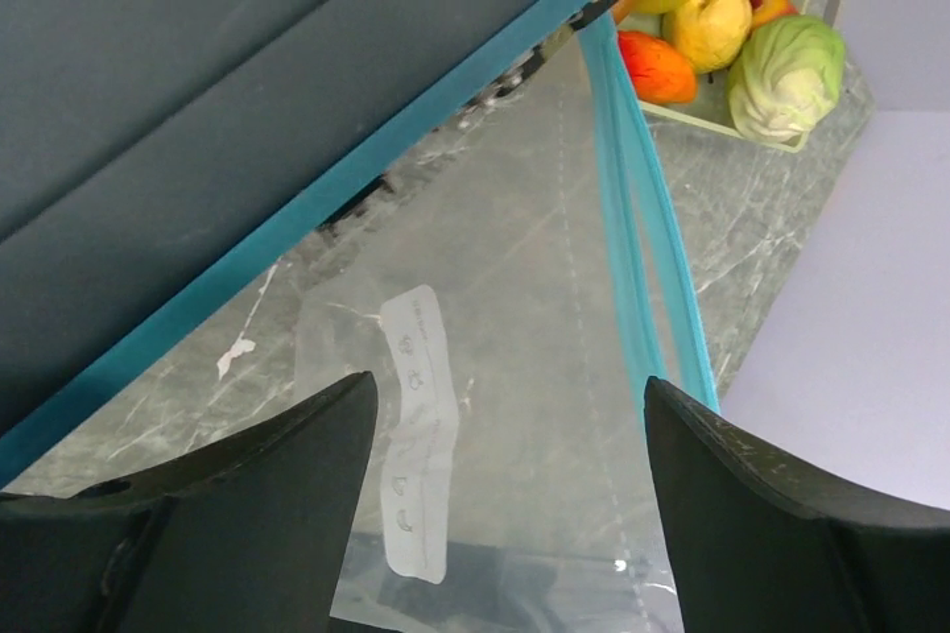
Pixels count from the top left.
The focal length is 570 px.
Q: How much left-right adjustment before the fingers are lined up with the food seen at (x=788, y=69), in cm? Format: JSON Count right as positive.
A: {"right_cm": 19.8}
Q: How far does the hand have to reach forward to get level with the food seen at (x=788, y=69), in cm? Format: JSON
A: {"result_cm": 34.3}
